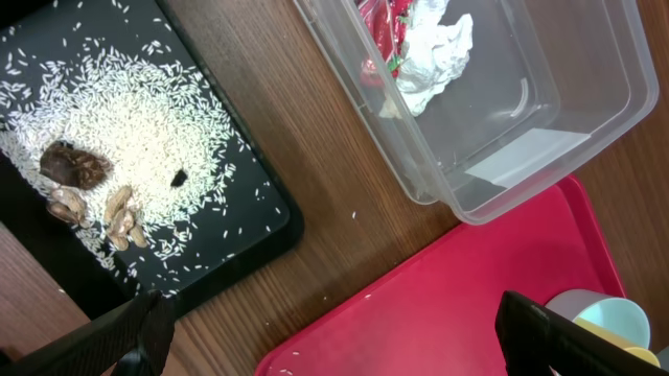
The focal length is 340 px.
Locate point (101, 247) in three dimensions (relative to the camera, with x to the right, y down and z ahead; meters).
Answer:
(-0.203, 0.050, 0.292)

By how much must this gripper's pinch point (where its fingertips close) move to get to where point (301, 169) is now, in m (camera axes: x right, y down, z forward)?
(-0.031, -0.052, 0.221)

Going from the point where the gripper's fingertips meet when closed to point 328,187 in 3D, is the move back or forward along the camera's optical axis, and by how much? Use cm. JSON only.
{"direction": "forward", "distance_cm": 22.8}

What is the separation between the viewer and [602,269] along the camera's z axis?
0.399 metres

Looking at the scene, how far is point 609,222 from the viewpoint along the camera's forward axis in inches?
15.68

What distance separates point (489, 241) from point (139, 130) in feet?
1.178

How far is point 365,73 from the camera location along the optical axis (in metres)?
0.293

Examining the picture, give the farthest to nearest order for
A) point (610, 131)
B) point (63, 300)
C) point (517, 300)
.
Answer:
point (63, 300), point (610, 131), point (517, 300)

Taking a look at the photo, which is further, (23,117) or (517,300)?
(23,117)

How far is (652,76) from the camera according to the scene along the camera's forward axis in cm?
24.7

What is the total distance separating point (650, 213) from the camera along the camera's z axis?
1.340ft

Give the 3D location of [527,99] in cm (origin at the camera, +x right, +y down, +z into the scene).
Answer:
(19.6, -9.1, 34.4)

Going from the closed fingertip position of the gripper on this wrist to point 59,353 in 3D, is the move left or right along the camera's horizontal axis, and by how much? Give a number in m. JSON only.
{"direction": "left", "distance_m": 0.049}

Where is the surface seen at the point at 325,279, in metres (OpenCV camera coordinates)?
(-0.010, 0.090, 0.339)

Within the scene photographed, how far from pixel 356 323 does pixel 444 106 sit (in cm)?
23.7

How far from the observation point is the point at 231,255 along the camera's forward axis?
1.033 ft

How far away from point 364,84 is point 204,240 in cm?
20.2

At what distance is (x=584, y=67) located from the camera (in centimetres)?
28.6

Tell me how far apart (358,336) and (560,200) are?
27.1cm

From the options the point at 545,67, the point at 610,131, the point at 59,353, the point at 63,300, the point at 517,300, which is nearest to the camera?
the point at 59,353

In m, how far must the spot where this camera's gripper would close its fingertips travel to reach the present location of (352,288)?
0.261

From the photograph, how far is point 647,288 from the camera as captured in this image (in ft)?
1.400

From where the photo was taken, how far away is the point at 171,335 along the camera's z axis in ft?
0.319

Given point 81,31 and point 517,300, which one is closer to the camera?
point 517,300

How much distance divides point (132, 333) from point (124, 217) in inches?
9.77

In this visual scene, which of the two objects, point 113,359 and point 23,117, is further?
point 23,117

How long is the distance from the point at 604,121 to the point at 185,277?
0.375 m
